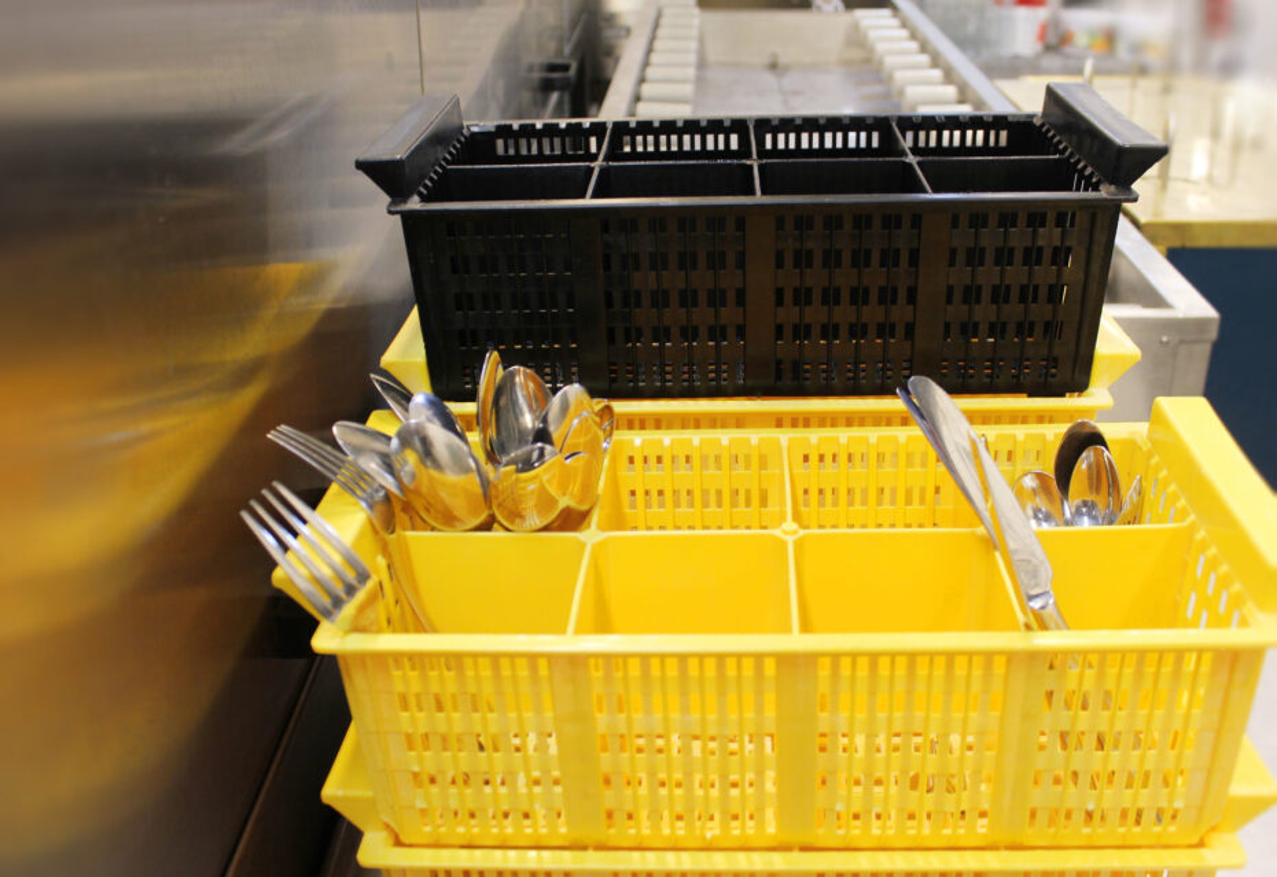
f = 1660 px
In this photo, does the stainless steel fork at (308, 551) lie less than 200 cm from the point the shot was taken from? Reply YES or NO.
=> YES.
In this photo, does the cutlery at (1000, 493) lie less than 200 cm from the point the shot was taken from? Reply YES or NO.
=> YES.
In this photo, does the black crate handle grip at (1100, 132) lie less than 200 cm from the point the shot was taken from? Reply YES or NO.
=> YES.
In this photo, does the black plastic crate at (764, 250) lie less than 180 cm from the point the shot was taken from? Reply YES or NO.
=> YES.
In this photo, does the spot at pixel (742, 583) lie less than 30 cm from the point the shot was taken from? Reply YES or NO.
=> NO.
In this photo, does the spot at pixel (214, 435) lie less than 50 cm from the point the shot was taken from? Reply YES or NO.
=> NO.
